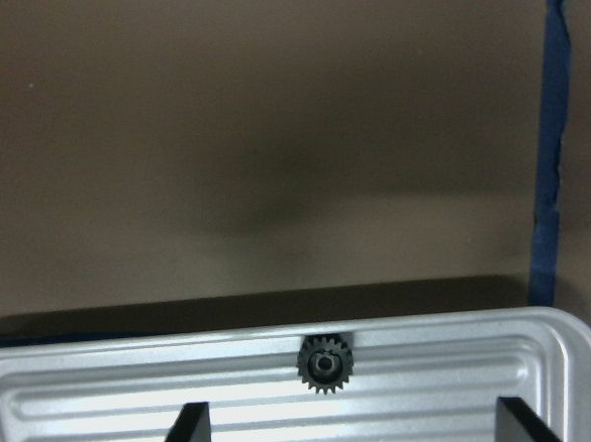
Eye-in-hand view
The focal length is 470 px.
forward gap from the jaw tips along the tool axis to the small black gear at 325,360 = 2 centimetres
